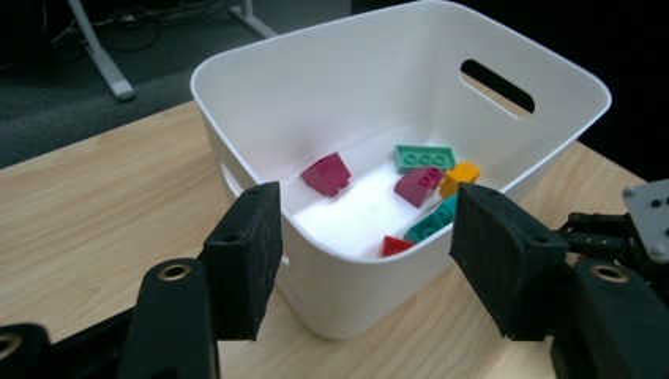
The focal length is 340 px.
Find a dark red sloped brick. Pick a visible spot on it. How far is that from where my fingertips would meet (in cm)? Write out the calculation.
Where the fingertips would meet: at (363, 212), depth ≈ 11.4 cm
Dark red sloped brick: at (328, 172), depth ≈ 33.0 cm
Forward = object depth − fingertip depth = 33.0 − 11.4 = 21.6 cm
Right of the fingertips ≈ -1.5 cm
Down from the fingertips ≈ -2.4 cm
Total distance = √(forward² + right² + down²) = √(21.6² + (-1.5)² + (-2.4)²) = 21.8 cm
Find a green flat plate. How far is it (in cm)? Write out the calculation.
Location: (425, 158)
Edge pixels: (395, 159), (453, 159)
Size in the image = 453 − 395 = 58 px
Physical size ≈ 6.5 cm
Distance from the camera = focal length × physical size / size in the image = 340 × 6.5 / 58 = 38.1 cm
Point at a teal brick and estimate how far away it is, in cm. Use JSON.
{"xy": [433, 223], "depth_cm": 30.0}
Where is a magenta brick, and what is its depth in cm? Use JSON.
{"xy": [418, 187], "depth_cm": 32.5}
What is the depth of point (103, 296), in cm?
26.6
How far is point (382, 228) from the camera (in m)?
0.326
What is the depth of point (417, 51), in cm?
34.6
